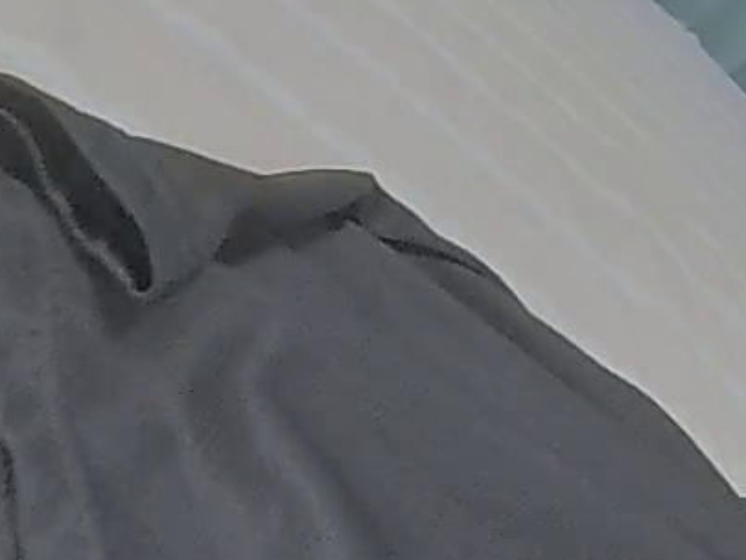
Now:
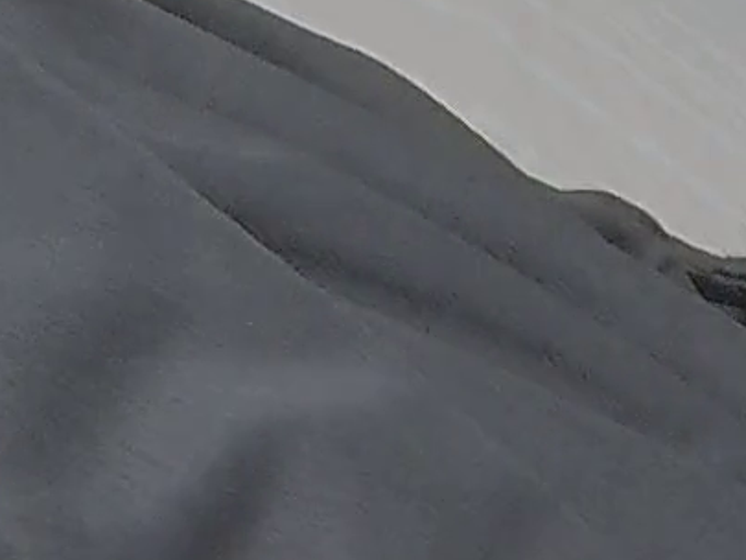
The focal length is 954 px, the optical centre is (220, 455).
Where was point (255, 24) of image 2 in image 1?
[573, 363]
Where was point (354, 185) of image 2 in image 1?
[661, 530]
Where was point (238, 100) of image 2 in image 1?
[581, 446]
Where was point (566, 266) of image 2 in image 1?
out of view
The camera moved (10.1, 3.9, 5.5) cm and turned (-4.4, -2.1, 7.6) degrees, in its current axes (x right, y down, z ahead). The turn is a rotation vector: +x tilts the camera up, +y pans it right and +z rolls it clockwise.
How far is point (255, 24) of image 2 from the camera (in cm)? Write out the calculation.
In image 1: (573, 363)
Lens distortion: too large to triangulate
Estimated depth ≈ 21.2 cm
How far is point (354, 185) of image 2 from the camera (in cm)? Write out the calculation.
In image 1: (661, 530)
Lens distortion: too large to triangulate
Estimated depth ≈ 18.3 cm
